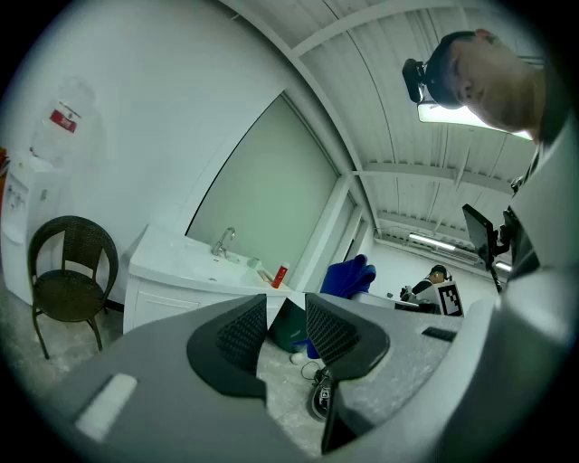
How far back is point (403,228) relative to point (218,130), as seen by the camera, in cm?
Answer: 234 centimetres
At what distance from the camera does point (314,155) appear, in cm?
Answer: 181 centimetres
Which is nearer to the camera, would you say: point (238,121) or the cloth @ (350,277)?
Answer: the cloth @ (350,277)
